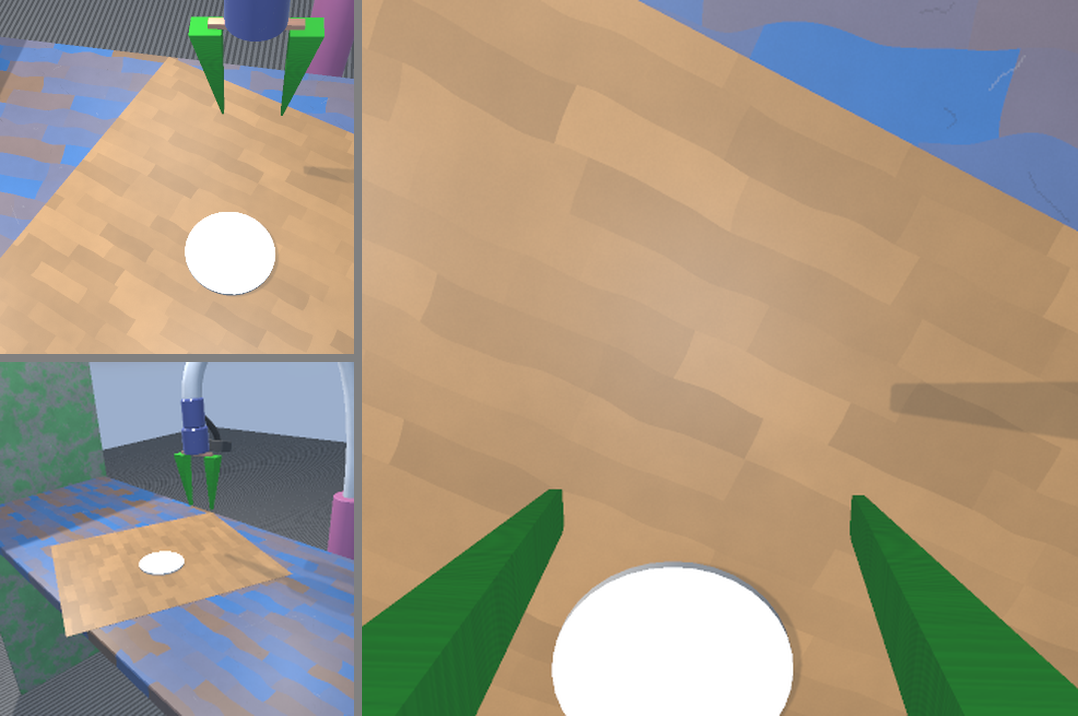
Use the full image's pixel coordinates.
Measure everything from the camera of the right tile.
The coaster seen at column 672, row 647 closer than the point at column 362, row 241?
Nope.
The point at column 577, row 290: more than 5 inches from the lens or not?
Yep.
Along the viewing direction, how far away is the point at column 711, row 406, in inches? No need to be exact. Number only.
9
Where along the depth axis is the point at column 872, row 191, counting from the camera, in inches? No need to be exact. Number only.
8
Say the depth of the point at column 532, row 265. [inches] No need to be exact. Number only.
8
